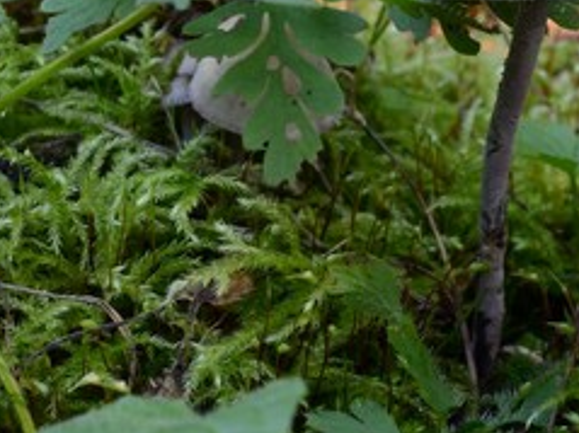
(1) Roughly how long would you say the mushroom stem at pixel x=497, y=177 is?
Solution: approximately 5.6cm
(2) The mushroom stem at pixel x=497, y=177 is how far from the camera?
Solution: approximately 27.3cm
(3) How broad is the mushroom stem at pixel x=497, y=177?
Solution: approximately 0.4cm
